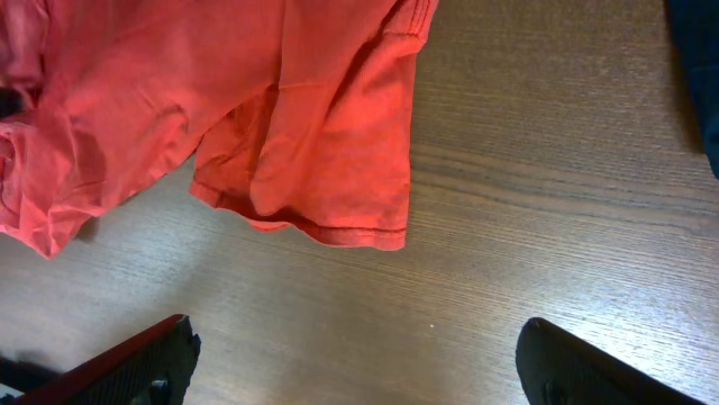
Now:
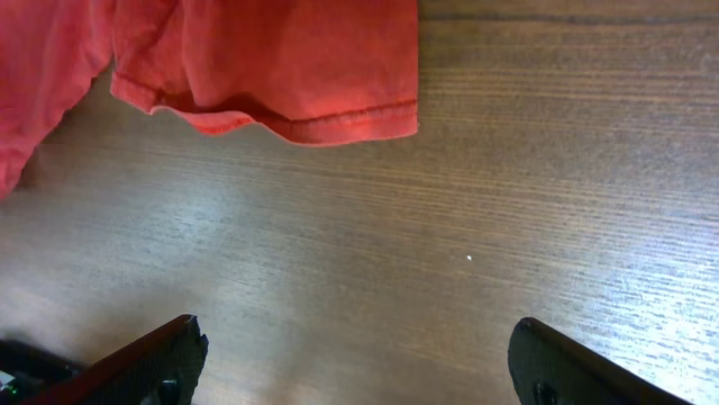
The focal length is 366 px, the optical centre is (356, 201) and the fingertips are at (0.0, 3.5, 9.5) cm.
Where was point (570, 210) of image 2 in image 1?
[493, 303]
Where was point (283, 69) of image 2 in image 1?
[319, 194]
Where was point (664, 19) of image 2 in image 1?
[544, 208]
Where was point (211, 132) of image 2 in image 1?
[264, 230]
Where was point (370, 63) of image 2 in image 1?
[378, 201]
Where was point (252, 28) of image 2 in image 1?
[301, 168]
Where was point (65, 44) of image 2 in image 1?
[151, 149]
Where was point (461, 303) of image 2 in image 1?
[424, 354]
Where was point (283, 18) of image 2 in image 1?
[323, 165]
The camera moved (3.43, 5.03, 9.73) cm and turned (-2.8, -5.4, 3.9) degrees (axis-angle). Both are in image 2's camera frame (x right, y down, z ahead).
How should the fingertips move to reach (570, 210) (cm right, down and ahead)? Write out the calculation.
Match in image 1: (493, 303)
Lens distortion: small
Without the rotation = (493, 303) rotated by (2.8, 5.4, -3.9) degrees = (538, 277)
Disparity in y = 277 - 210 = 67 px
Pixels from centre = 277 - 201 = 76 px
Depth = (focal length × move down - pixels from centre × move ahead) / disparity = (366 × 5.03 - 76 × 9.73) / 67 = (1840.98 - 739.48) / 67 = 1101.5 / 67 = 16.4 cm
Right of the camera = (x - centre x) × depth / focal length = (570 - 356) × 16.4 / 366 = 9.6 cm
Down from the camera = (y - centre y) × depth / focal length = (210 - 201) × 16.4 / 366 = 0.4 cm
From the fingertips = (right, down, depth) - fingertips = (9.6, 0.4, 16.4) - (0.0, 3.5, 9.5) = (9.6, -3.1, 6.9) cm
Between the fingers? no
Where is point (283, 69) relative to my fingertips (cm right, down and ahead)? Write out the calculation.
Match in image 1: (319, 194)
Lens distortion: small
Without the rotation = (319, 194) rotated by (2.8, 5.4, -3.9) degrees = (353, 178)
Disparity in y = 178 - 69 = 109 px
Pixels from centre = 178 - 201 = -23 px
Depth = (focal length × move down - pixels from centre × move ahead) / disparity = (366 × 5.03 - (-23) × 9.73) / 109 = (1840.98 - (-223.79)) / 109 = 2064.77 / 109 = 18.9 cm
Right of the camera = (x - centre x) × depth / focal length = (283 - 356) × 18.9 / 366 = -3.8 cm
Down from the camera = (y - centre y) × depth / focal length = (69 - 201) × 18.9 / 366 = -6.8 cm
From the fingertips = (right, down, depth) - fingertips = (-3.8, -6.8, 18.9) - (0.0, 3.5, 9.5) = (-3.8, -10.3, 9.4) cm
Between the fingers? no
